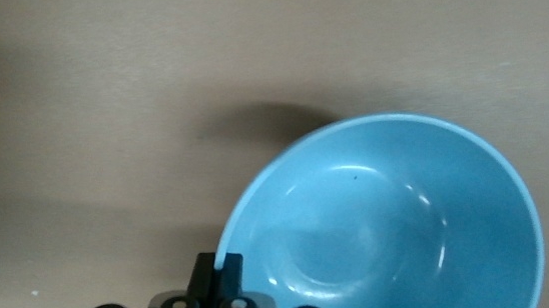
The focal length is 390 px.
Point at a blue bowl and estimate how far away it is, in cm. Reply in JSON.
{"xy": [394, 223], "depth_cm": 18.8}
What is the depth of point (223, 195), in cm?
20.0
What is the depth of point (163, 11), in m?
0.186
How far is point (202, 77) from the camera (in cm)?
19.1
